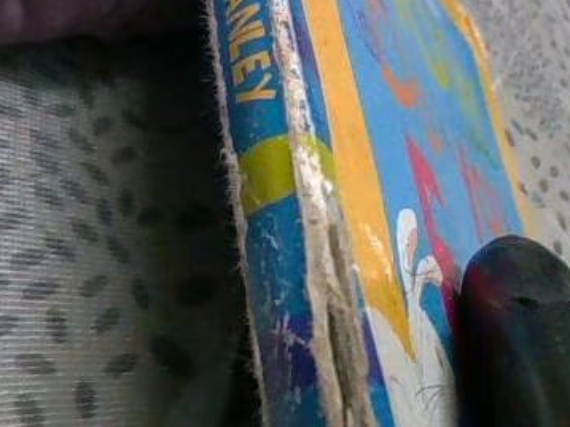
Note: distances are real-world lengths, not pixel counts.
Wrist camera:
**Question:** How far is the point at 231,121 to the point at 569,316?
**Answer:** Roughly 4.5 centimetres

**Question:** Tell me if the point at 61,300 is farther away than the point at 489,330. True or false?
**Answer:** True

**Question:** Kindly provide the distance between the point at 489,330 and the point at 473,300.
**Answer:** Roughly 1.0 centimetres

